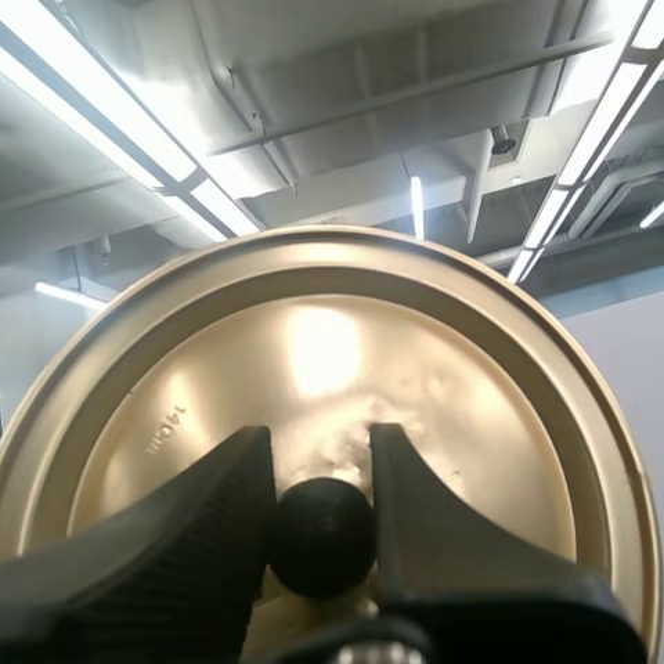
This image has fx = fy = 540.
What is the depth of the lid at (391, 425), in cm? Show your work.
True size ≈ 15.4 cm
Endpoints: (37, 383), (637, 455)
Size in pixels = √((637 - 37)² + (455 - 383)²) = 604 px
Depth = focal length · true size / size in pixels = 540 · 15.4 / 604 = 13.8 cm
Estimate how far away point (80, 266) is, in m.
3.356
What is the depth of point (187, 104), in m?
1.946
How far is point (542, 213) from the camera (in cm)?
372.3
